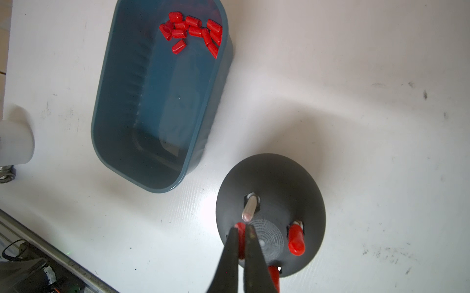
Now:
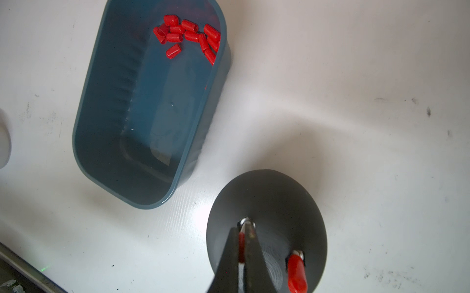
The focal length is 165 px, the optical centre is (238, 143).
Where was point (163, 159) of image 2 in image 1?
[172, 150]
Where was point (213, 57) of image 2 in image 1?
[216, 50]
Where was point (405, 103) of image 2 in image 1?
[402, 87]
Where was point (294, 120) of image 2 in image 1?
[294, 108]
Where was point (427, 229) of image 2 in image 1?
[423, 207]
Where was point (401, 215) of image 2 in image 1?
[398, 194]
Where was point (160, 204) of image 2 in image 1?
[172, 188]
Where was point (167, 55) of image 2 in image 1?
[173, 50]
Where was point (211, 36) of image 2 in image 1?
[213, 30]
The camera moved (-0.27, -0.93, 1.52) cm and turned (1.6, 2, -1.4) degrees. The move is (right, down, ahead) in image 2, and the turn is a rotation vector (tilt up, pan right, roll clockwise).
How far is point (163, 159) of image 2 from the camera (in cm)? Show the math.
In image 1: (172, 150)
Lens distortion: small
With the camera's turn undone = (172, 150) rotated by (-1.6, -2, 1.4) degrees = (165, 153)
Shift in y = 153 - 159 = -6 px, too small to triangulate
Depth by eye ≈ 26.9 cm
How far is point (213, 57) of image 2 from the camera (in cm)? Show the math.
In image 1: (216, 50)
Lens distortion: small, but non-square pixels can throw off triangulation
Depth by eye ≈ 23.7 cm
